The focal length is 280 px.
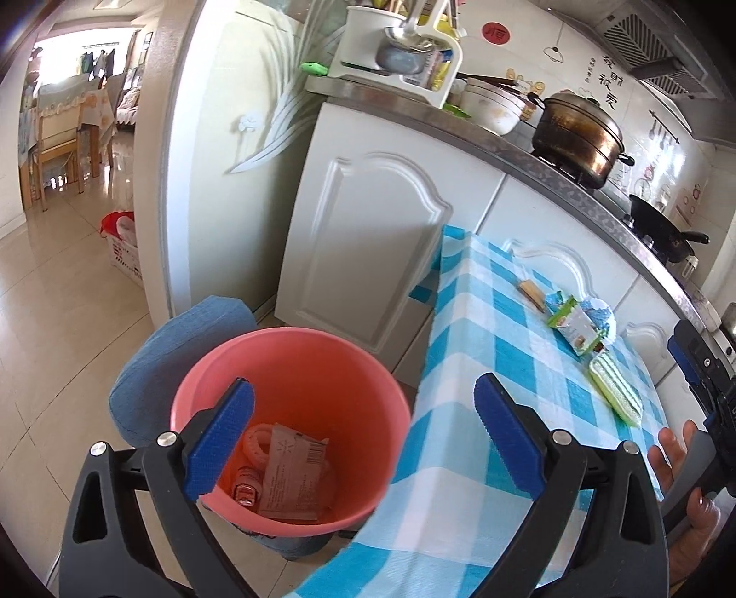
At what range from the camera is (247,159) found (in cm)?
50.5

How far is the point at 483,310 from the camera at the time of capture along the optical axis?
0.302m

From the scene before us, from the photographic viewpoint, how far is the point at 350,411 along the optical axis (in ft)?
1.081

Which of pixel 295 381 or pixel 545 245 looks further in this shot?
pixel 545 245

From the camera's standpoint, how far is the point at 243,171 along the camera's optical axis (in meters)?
0.514

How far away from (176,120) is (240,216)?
329 mm

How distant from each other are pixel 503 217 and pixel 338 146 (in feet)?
1.203

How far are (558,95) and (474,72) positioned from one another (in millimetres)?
385

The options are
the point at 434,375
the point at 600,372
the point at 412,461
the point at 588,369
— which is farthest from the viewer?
the point at 588,369

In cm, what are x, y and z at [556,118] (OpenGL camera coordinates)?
(48.7, 45.9, -47.5)

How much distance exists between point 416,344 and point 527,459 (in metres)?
0.664

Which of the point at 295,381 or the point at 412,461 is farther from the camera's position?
the point at 295,381

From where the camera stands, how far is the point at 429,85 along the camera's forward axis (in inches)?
16.03

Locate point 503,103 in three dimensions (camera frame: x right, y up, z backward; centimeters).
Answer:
(25.8, 36.4, -38.1)

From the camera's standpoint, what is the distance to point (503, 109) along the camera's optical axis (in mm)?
389

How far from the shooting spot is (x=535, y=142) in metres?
0.570

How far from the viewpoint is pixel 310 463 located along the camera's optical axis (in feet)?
1.048
